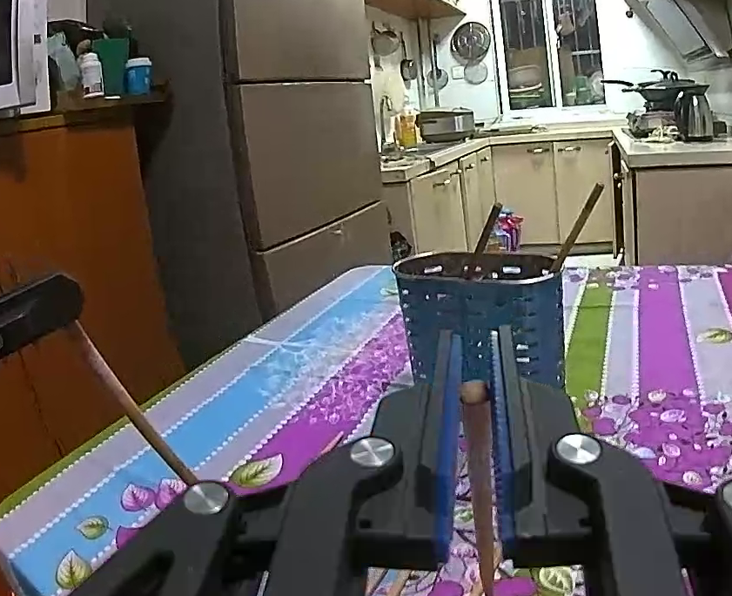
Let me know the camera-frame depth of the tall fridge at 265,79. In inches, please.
Approx. 42.2 in
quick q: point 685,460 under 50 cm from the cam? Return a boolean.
True
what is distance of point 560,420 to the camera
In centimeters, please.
Approx. 9.2 cm
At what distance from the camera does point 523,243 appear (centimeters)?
Approx. 330.0 cm
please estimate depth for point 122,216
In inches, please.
Approx. 42.2 in
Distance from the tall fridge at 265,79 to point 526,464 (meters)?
Approx. 1.130 m
